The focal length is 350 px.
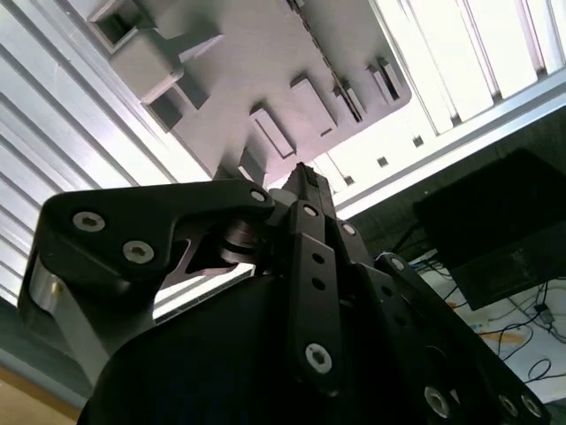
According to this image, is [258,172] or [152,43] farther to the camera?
[258,172]

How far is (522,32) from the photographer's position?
29.6 centimetres

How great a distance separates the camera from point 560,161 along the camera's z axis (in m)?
1.192

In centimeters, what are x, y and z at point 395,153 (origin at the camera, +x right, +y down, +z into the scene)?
(11.7, -5.8, 36.0)

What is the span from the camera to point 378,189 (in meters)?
0.382

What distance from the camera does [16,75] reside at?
330mm

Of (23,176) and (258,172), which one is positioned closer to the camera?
(258,172)

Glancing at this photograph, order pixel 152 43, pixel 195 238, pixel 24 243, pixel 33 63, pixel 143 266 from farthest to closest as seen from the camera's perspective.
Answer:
pixel 24 243 > pixel 33 63 > pixel 152 43 > pixel 195 238 > pixel 143 266

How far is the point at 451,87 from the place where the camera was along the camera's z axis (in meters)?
0.322

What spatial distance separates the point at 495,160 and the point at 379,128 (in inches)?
42.38

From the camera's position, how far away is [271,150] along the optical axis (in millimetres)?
354

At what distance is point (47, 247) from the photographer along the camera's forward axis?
2.85 inches

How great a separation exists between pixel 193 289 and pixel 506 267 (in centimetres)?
95.1

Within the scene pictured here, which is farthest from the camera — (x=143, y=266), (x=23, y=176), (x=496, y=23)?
(x=23, y=176)

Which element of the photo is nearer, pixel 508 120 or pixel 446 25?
pixel 446 25

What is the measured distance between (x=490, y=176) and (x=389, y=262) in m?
1.264

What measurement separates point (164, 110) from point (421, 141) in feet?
0.820

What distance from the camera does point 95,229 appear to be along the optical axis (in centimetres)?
7.6

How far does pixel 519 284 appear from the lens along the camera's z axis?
1042 mm

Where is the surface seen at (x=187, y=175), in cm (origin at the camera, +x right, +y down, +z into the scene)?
(-10.3, -3.7, 38.2)

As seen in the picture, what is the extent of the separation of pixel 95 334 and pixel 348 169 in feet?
1.077

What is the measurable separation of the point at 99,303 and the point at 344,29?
0.294m

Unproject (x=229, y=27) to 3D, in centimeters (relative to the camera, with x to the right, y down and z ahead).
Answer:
(-4.5, -15.5, 29.7)
